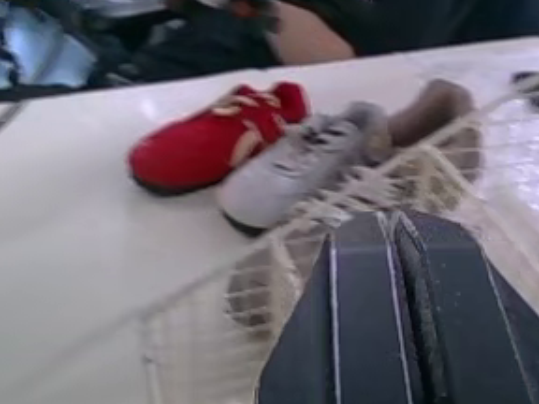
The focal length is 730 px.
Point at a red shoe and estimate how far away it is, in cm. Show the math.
Pixel: (197, 150)
Endpoints: (140, 182), (303, 95)
Size in the image = sqrt((303 - 140)^2 + (182 - 95)^2) = 185 px
Actual size ≈ 16.2 cm
Depth = focal length * actual size / size in the image = 730 * 16.2 / 185 = 63.9 cm
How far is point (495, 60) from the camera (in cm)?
86.2
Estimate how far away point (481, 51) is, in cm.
88.1
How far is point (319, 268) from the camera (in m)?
0.08
